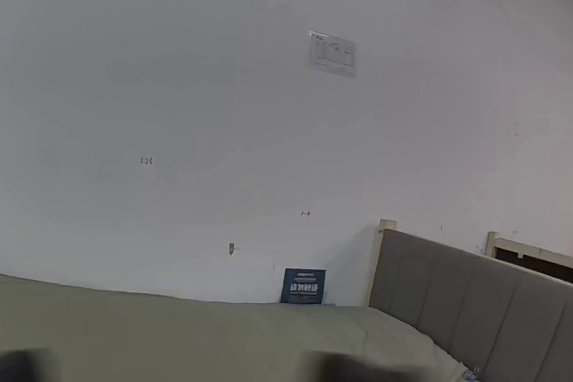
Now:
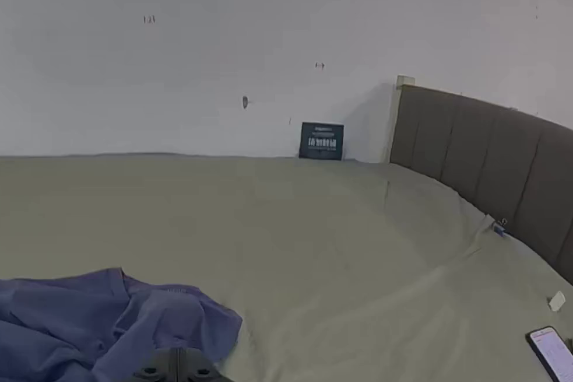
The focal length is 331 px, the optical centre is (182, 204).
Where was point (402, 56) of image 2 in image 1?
[385, 199]
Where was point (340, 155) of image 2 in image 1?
[321, 299]
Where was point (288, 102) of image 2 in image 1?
[272, 249]
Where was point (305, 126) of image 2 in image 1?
[288, 272]
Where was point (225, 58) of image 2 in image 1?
[215, 205]
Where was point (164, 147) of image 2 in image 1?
[149, 286]
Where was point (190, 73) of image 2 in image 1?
[180, 218]
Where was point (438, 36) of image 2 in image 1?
[420, 175]
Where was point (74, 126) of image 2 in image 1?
[63, 255]
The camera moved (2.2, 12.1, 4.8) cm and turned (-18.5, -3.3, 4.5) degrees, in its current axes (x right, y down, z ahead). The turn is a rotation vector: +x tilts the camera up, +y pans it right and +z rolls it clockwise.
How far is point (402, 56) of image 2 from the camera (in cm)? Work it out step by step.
In image 1: (385, 199)
Lens distortion: too large to triangulate
Depth ≈ 104.6 cm
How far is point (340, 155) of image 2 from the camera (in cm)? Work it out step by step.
In image 1: (321, 299)
Lens distortion: too large to triangulate
Depth ≈ 121.0 cm
